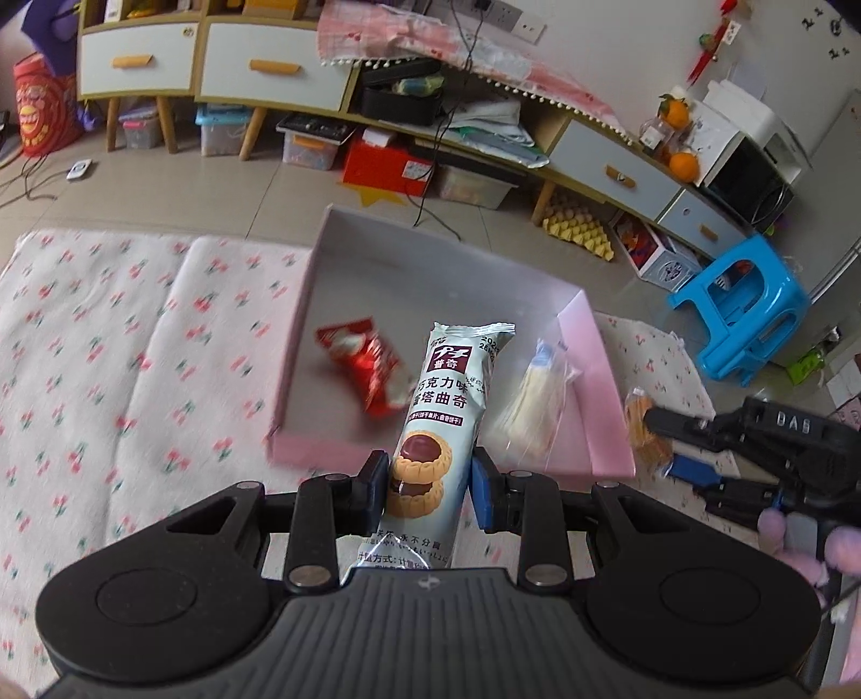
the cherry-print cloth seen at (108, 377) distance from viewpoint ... 19.9 centimetres
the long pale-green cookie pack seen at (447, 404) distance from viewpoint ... 14.7 centimetres
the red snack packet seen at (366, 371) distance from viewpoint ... 24.2 centimetres
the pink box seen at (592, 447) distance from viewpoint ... 30.7 centimetres
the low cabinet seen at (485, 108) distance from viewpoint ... 86.3 centimetres
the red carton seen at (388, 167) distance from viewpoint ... 93.3 centimetres
